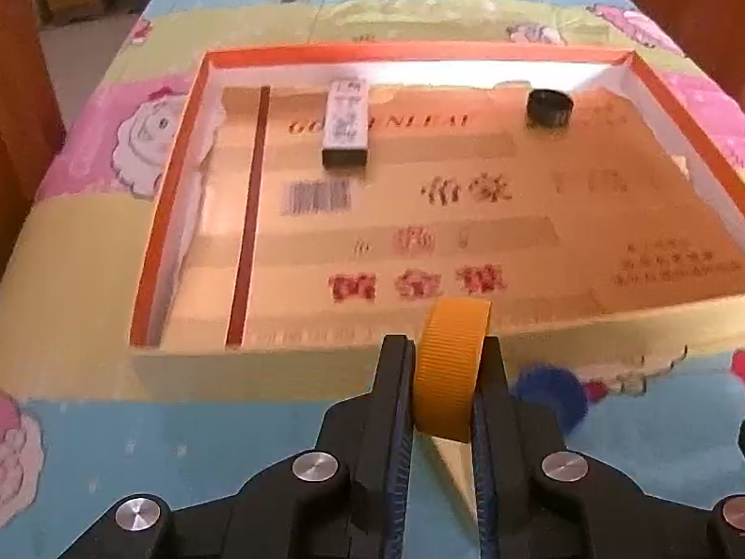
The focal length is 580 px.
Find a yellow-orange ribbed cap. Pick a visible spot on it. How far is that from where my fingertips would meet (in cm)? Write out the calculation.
Where the fingertips would meet: at (444, 352), depth ≈ 13.1 cm
Yellow-orange ribbed cap: at (451, 365), depth ≈ 10.4 cm
Ahead = object depth − fingertip depth = 10.4 − 13.1 = -2.7 cm
Right of the fingertips ≈ 0.1 cm
Down from the fingertips ≈ -0.4 cm
Distance = √(ahead² + right² + down²) = √((-2.7)² + 0.1² + (-0.4)²) = 2.7 cm
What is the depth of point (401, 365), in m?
0.106
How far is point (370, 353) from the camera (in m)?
0.201
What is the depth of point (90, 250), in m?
0.255
